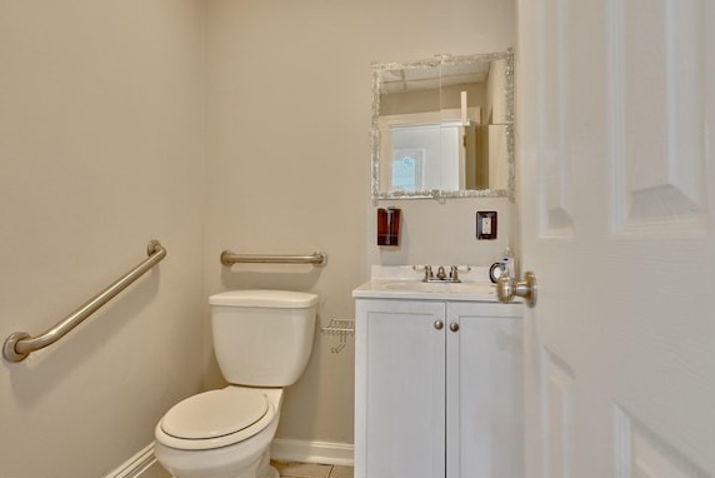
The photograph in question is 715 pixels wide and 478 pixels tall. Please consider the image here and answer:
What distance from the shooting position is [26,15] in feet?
3.50

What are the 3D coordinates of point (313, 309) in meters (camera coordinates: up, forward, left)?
(-0.33, 1.65, 0.20)

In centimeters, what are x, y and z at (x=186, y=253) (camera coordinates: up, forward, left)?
(-7, 176, 84)

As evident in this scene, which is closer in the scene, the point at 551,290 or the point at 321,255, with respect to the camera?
the point at 551,290

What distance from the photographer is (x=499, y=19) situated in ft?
5.39

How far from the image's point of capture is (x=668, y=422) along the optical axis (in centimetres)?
30

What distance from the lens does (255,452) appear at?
1.15 m

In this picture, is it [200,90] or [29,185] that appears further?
[200,90]

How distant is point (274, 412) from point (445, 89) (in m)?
1.57

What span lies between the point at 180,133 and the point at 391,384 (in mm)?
1495

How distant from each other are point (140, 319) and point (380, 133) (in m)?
1.35

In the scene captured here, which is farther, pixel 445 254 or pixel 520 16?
pixel 445 254

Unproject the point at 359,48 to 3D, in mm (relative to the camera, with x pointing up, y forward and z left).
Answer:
(940, 1761, -10)

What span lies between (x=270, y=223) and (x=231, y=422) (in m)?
0.95

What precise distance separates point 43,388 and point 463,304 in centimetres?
136

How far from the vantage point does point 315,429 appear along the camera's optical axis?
1752 mm

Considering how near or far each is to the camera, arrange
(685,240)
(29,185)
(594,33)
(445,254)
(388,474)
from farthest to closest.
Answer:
(445,254)
(388,474)
(29,185)
(594,33)
(685,240)

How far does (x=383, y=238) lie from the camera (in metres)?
1.66

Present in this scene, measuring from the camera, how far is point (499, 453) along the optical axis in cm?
121

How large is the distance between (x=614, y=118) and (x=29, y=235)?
144 cm

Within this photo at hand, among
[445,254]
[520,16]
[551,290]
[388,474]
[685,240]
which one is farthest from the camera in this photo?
[445,254]

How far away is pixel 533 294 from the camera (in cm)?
66

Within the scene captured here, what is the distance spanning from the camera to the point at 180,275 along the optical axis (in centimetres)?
172
